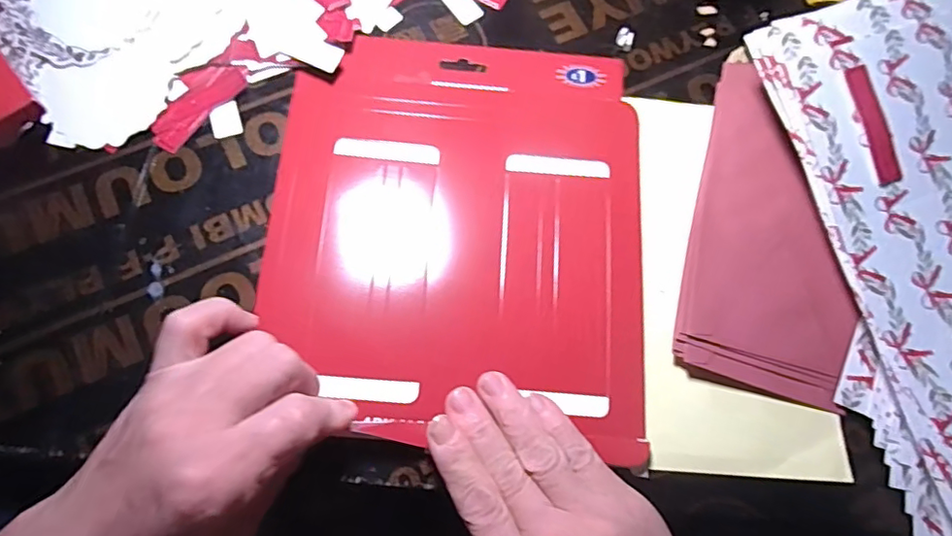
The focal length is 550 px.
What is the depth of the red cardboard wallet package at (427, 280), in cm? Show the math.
Opposite edges: (425, 42), (425, 446)
True size: about 22.1 cm
Size in the image = 446 - 42 = 404 px
Depth = focal length * true size / size in the image = 550 * 22.1 / 404 = 30.1 cm
